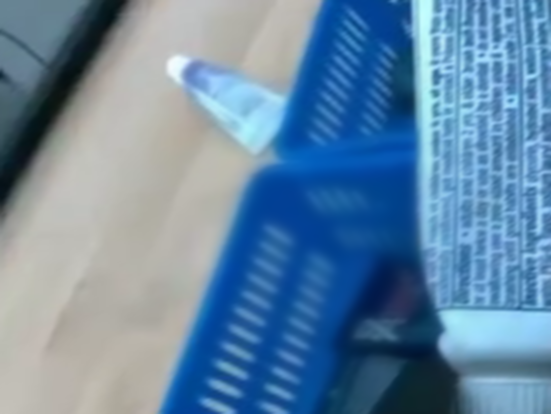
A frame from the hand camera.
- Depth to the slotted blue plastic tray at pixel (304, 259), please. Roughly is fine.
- 301 millimetres
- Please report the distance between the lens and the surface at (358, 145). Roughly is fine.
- 267 millimetres
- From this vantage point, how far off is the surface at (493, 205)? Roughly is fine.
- 89 millimetres
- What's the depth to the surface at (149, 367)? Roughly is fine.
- 359 millimetres
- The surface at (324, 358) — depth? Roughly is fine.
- 290 millimetres
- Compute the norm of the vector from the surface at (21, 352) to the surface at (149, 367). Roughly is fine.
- 103 millimetres
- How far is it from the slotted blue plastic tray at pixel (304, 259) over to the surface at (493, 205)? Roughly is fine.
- 213 millimetres
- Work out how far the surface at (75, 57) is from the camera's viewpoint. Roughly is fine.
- 567 millimetres
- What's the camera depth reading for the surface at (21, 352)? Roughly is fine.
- 428 millimetres
